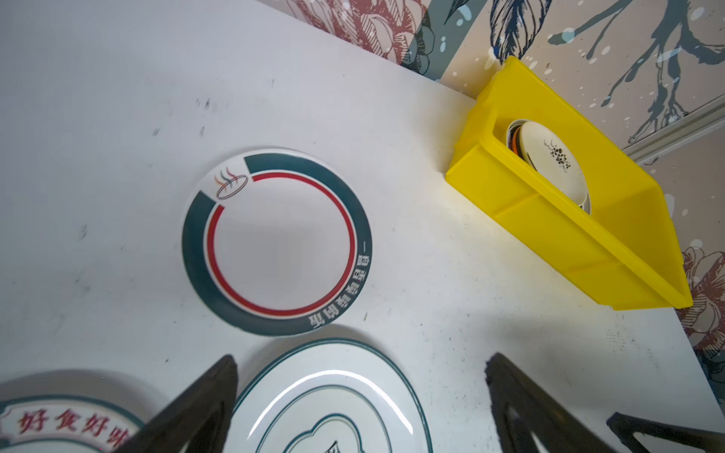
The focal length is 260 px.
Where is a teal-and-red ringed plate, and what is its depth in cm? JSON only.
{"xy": [278, 242], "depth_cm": 25.6}
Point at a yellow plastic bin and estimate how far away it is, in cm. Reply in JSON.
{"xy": [549, 219], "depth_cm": 34.9}
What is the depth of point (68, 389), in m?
0.169
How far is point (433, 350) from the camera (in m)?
0.279
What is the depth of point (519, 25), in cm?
43.5
